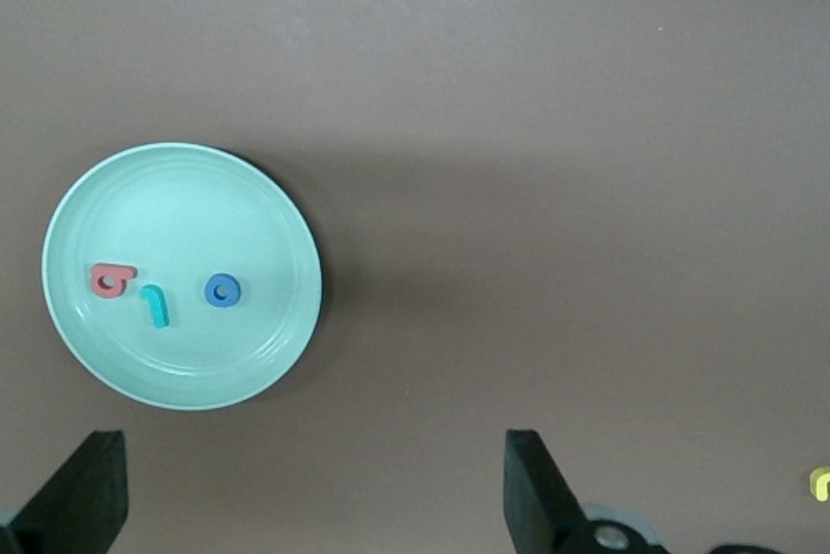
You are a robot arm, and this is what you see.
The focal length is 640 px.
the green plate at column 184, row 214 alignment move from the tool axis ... left by 12 cm, up by 3 cm
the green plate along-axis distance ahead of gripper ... 31 cm
